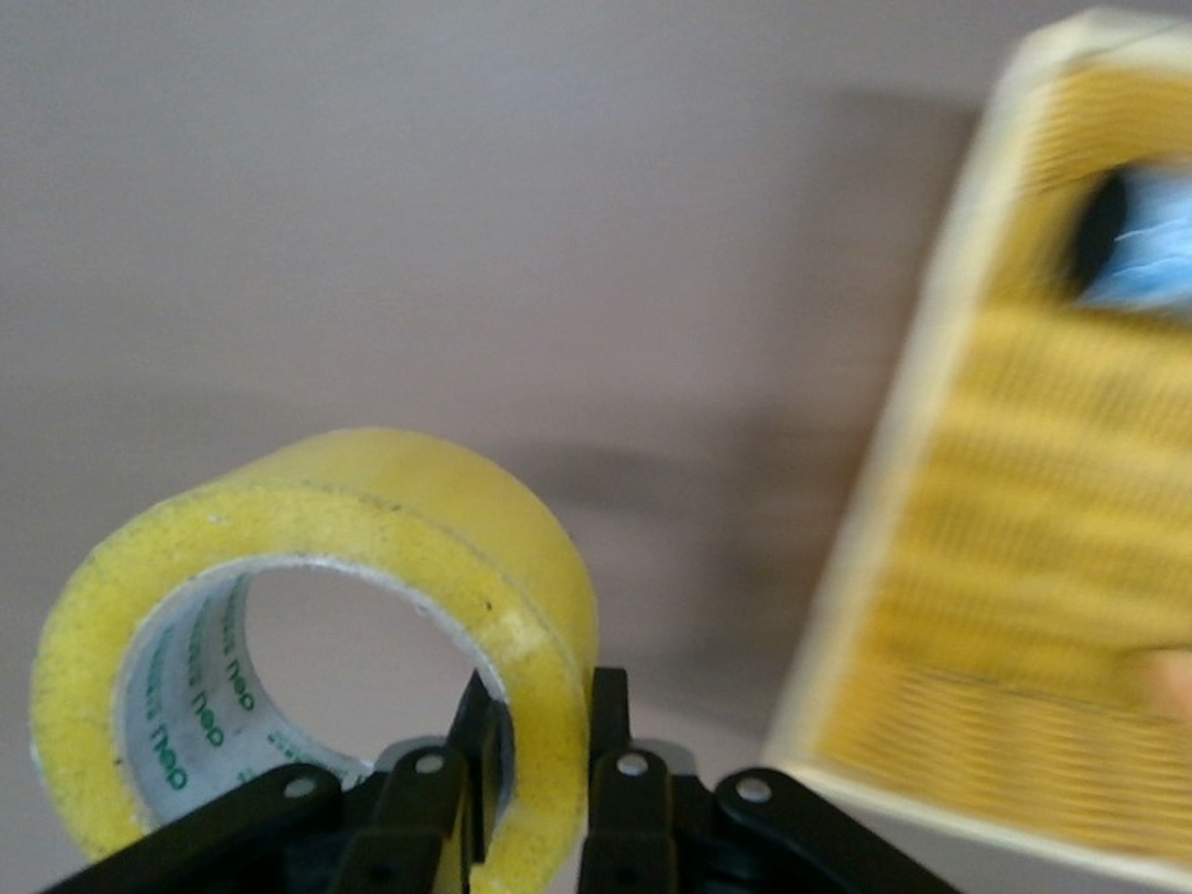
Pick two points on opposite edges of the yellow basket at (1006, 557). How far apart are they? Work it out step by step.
Physical size ≈ 27.5 cm
Edges: (978, 133), (978, 835)
Apparent size = 835 - 133 = 702 px
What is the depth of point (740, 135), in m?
0.281
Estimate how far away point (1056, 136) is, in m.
0.237
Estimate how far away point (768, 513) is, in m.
0.321
